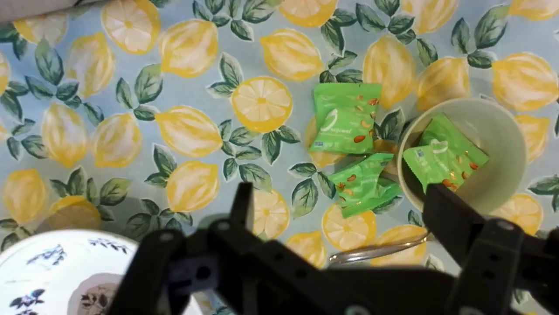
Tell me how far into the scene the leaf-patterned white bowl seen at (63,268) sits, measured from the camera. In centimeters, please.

Its depth is about 46.9 cm.

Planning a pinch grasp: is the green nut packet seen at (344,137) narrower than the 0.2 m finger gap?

yes

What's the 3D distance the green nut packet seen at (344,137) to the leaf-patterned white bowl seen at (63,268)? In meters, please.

Somewhere around 0.446 m.

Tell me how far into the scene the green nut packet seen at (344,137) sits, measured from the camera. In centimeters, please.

The depth is 41.6 cm.

